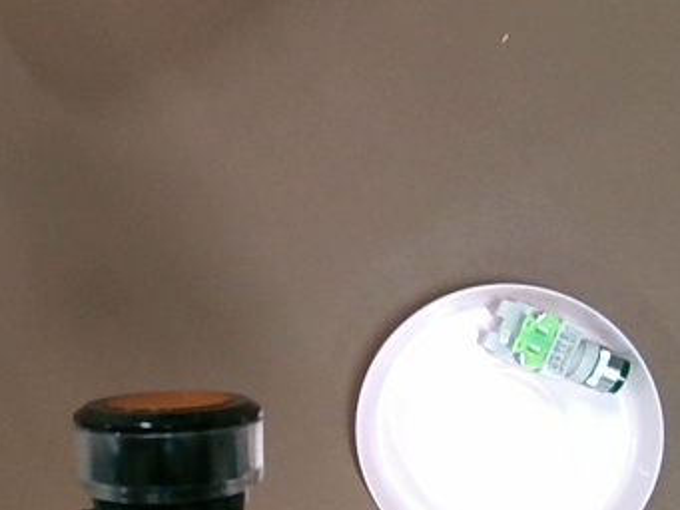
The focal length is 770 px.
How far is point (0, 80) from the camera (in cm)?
54.7
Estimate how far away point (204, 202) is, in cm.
52.5
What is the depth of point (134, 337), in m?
0.533
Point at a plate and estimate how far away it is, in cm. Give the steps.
Position in the image: (509, 471)
Edges: (357, 431), (663, 431)
Apparent size = 663 - 357 = 306 px
True size ≈ 18.4 cm
Distance from the camera = focal length × true size / apparent size = 770 × 18.4 / 306 = 46.3 cm
